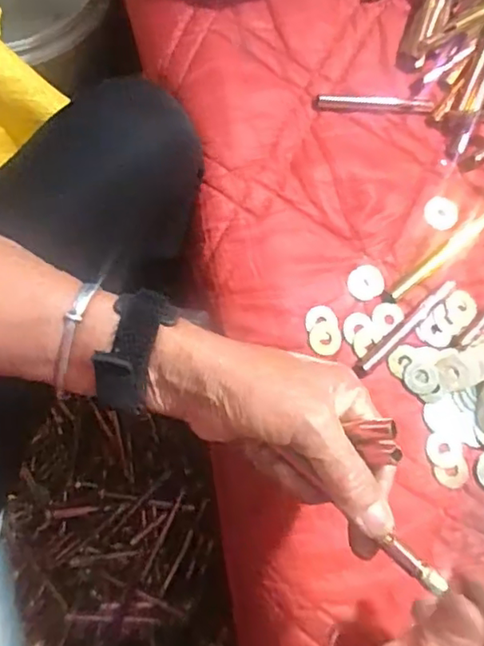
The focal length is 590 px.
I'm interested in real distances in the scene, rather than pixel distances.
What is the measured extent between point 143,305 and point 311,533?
174 mm

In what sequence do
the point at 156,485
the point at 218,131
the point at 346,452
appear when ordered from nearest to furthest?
the point at 346,452 < the point at 218,131 < the point at 156,485

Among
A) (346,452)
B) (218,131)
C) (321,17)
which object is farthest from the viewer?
(321,17)

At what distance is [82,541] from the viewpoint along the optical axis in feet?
2.221

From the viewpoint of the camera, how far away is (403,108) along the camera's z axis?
1.439 feet

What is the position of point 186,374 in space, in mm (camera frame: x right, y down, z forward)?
(-29, 25, 307)

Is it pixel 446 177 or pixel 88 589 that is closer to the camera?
pixel 446 177

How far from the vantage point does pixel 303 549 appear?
37.9 cm

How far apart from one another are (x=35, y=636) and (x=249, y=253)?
0.545 m

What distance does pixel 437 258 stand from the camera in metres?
0.421

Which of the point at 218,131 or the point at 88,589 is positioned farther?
the point at 88,589

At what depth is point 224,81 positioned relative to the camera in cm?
40.5

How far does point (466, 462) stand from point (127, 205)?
28.0 centimetres

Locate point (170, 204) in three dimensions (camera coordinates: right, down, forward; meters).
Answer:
(-0.050, -0.084, 0.402)

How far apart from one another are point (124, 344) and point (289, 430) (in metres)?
0.094

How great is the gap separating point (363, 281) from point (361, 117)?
0.127m

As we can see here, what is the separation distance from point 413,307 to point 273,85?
0.191 meters

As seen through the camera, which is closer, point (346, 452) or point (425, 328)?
point (346, 452)

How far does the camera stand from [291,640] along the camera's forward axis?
378 millimetres

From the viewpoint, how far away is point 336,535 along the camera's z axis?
379mm

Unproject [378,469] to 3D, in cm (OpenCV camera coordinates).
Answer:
(6.6, 7.0, 30.9)

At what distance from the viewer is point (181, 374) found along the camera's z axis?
0.307 meters

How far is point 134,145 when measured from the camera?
1.256 ft
